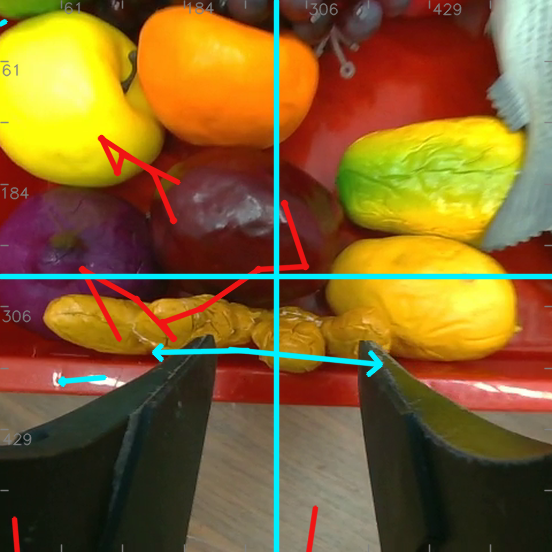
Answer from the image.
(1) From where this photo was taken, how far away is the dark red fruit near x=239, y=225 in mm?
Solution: roughly 171 millimetres
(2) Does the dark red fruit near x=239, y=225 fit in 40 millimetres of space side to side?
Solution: nope
